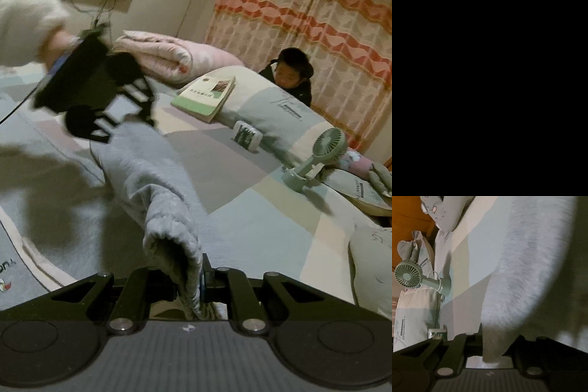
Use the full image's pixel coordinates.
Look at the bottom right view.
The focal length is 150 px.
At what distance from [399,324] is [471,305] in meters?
0.463

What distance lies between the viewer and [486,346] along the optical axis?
0.352 ft

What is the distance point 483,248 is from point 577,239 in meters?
0.229

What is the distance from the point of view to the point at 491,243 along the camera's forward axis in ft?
1.015

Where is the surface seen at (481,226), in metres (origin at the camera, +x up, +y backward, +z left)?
(0.169, -0.358, 0.021)

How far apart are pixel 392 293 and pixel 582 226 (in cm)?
252.6

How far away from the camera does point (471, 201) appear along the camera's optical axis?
434 millimetres

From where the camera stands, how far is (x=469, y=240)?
1.352 ft

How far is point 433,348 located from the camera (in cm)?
8.1

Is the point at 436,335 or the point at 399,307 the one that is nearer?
the point at 436,335

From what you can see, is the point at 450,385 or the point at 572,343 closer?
the point at 450,385

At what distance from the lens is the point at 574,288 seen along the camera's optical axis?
0.146m

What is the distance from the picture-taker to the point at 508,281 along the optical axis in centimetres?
10.5

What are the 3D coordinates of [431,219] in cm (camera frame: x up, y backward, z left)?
(42.4, -74.5, 33.5)

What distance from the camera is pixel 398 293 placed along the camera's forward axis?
2.118 meters

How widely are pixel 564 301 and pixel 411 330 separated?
1.970 feet

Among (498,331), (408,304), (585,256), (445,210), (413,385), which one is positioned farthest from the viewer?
(408,304)

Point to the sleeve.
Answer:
(524, 251)
